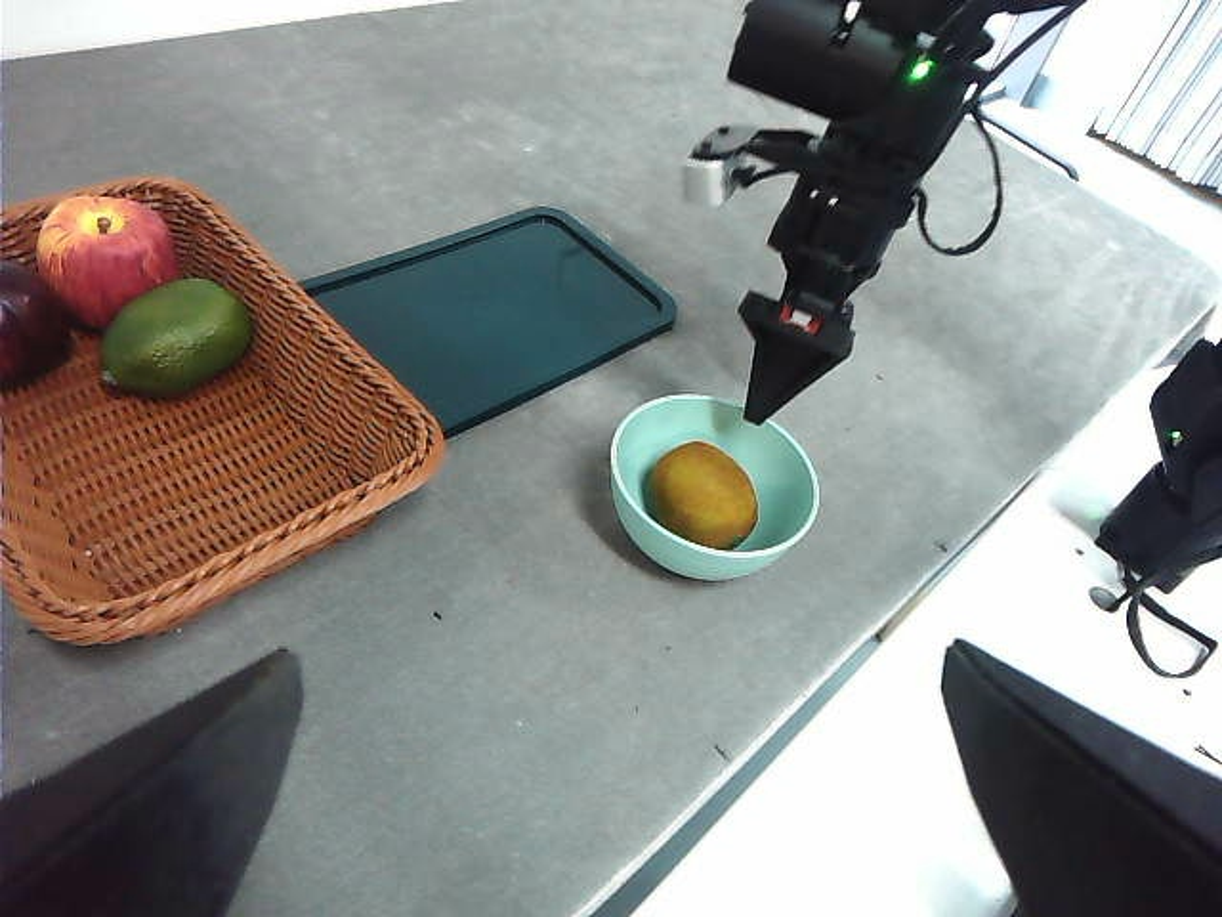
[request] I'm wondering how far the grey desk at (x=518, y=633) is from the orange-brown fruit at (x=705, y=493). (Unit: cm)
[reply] roughly 12.7 centimeters
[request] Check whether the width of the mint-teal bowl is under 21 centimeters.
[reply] yes
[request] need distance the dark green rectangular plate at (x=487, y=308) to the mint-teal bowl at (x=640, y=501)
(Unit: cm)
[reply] roughly 19.8 centimeters
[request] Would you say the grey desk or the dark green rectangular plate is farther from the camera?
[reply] the dark green rectangular plate
